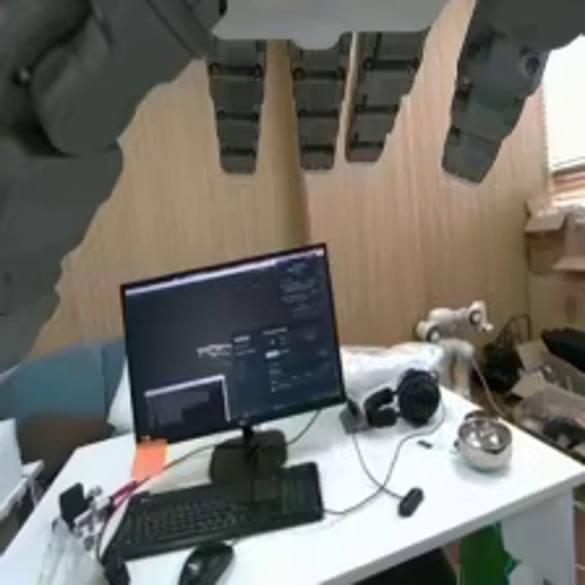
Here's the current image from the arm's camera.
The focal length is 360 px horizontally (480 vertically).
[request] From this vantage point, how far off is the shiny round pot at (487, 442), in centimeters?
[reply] approx. 76.9 centimeters
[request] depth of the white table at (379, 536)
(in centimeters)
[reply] approx. 64.8 centimeters
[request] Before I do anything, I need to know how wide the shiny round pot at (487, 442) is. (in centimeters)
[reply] approx. 10.7 centimeters
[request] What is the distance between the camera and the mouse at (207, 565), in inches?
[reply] approx. 23.8 inches
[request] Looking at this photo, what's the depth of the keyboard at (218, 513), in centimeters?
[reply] approx. 75.1 centimeters
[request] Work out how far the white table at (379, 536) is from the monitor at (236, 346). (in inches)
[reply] approx. 18.8 inches
